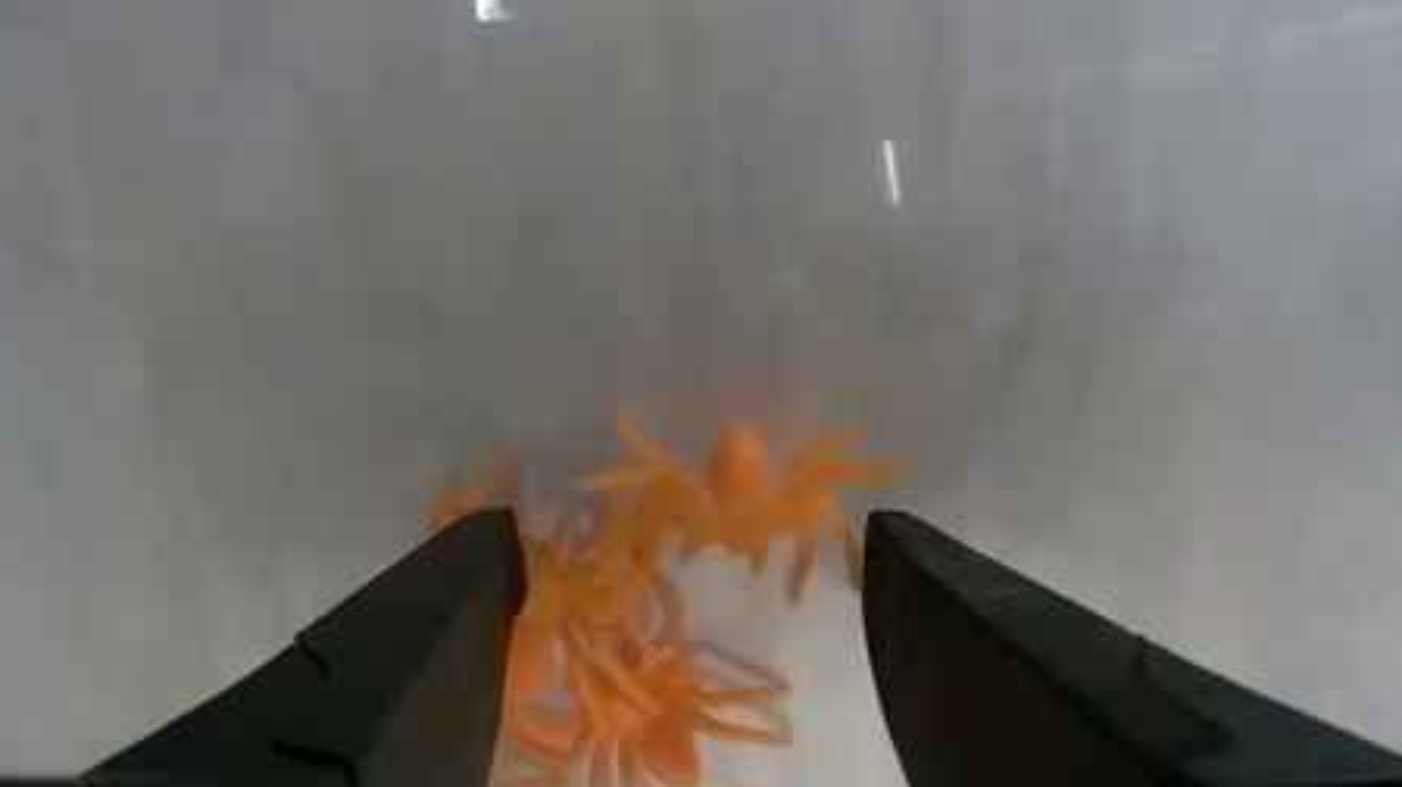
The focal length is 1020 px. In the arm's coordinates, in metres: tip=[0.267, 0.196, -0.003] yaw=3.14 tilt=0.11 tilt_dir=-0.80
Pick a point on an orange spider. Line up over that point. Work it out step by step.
Orange spider: at (725, 510)
Spot straight below the gripper: (709, 563)
Error right in the picture ≈ 0.002 m
Error up in the picture ≈ 0.006 m
Picture right, in the arm's axes = (cos(yaw), sin(yaw)) = (cos(3.14), sin(3.14)) = (-1.000, 0.002)
Picture up, in the arm's axes = (-sin(yaw), cos(yaw)) = (-0.002, -1.000)
Move = error right × picture right + error up × picture up = 0.002 × (-1.000, 0.002) + 0.006 × (-0.002, -1.000) = (-0.002, -0.006) m
Goal = tip + move = (0.267, 0.196) + (-0.002, -0.006) = (0.265, 0.190) m
Distance to move = √((-0.002)² + (-0.006)²) = 0.006 m
Already lined up (within 0.02 m)? 0.006 < 0.02, so yes
